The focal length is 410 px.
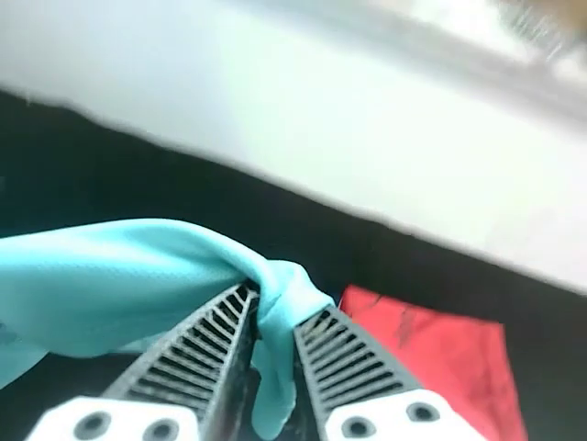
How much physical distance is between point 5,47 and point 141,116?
0.18 m

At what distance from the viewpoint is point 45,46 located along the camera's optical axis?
512 millimetres

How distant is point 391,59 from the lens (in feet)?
1.54

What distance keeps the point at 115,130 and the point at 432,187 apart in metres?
0.42

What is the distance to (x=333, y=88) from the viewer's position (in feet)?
1.64

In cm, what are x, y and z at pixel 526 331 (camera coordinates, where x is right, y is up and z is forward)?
(27.8, -13.6, 51.4)

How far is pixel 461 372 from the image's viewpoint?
0.43 meters

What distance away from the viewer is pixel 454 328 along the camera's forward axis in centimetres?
47.6

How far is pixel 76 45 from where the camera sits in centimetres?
50.8

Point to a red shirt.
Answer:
(431,357)

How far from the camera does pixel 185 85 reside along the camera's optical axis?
1.708 ft

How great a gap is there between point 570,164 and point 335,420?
546 mm

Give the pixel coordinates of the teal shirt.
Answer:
(119, 276)

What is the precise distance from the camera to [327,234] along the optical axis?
51.7 cm

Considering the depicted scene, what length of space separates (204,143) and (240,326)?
0.49 m

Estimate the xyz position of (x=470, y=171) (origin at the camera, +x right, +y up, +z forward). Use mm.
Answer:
(218, 64, 536)

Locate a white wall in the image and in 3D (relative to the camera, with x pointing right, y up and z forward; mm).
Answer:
(366, 120), at (80, 125, 516)
